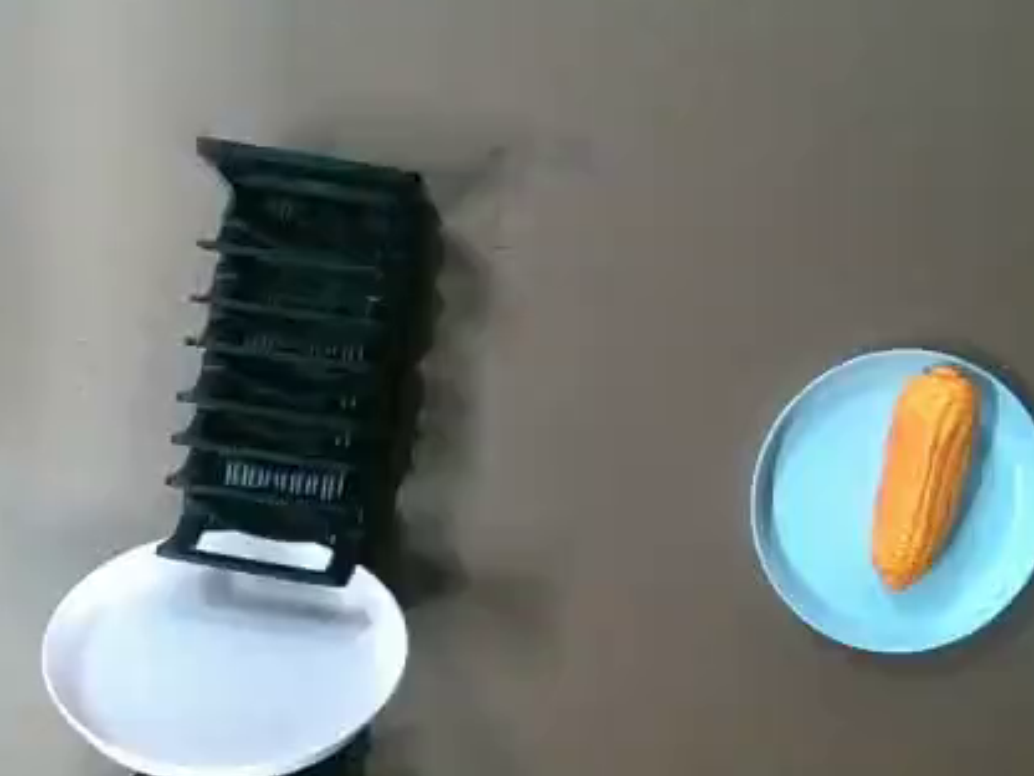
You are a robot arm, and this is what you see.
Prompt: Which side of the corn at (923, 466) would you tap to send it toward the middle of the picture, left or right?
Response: Right.

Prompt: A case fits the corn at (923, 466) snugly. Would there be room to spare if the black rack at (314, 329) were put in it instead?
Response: No.

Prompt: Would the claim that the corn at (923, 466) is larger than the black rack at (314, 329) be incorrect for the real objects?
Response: Yes.

